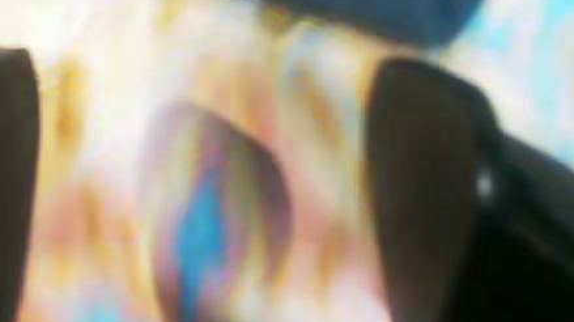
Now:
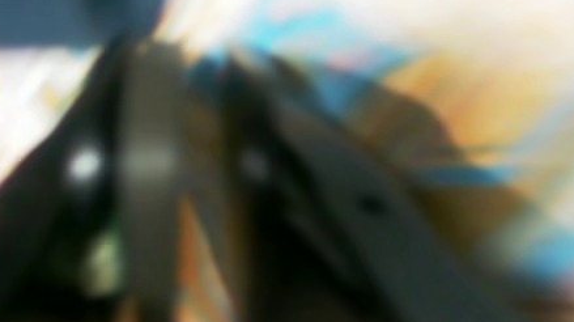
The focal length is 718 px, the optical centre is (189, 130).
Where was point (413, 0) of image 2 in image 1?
out of view
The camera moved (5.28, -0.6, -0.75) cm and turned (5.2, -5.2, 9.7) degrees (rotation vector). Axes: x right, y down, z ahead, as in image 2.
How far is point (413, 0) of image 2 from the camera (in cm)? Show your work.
Same point in image 1: out of view, so can't triangulate
Depth by eye ≈ 10.4 cm
